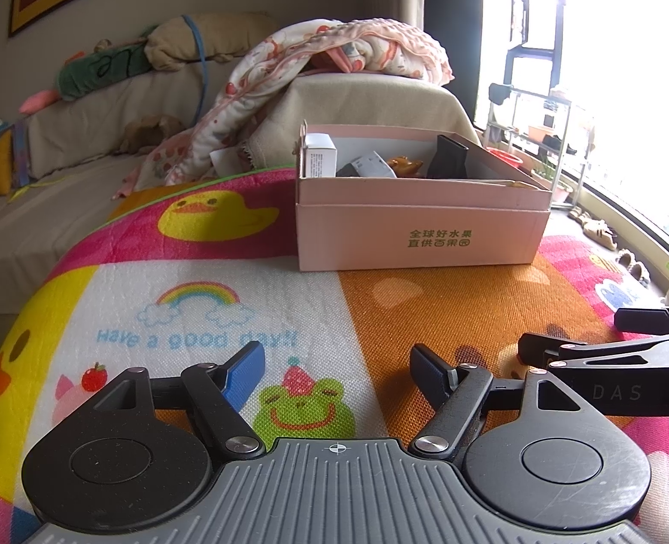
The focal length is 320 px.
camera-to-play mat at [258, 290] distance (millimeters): 208
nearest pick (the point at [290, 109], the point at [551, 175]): point at [290, 109]
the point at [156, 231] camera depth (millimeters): 263
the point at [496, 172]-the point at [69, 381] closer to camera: point at [69, 381]
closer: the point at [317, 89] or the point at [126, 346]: point at [126, 346]
